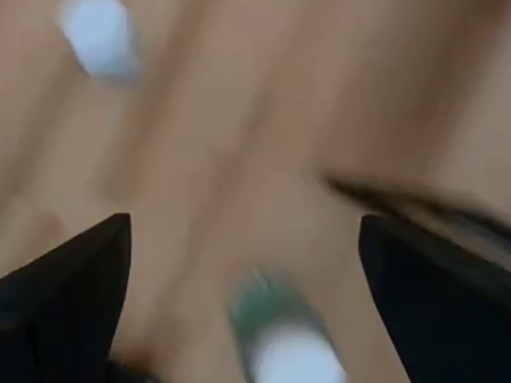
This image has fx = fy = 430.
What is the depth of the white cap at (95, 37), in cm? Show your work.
Actual span ≈ 3.9 cm
Edge pixels: (74, 48), (129, 20)
Apparent span = √((129 - 74)² + (48 - 20)²) = 62 px
Depth = focal length · actual span / apparent span = 430 · 3.9 / 62 = 27.0 cm
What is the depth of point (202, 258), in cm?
35.9
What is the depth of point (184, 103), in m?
0.35
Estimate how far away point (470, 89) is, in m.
0.37
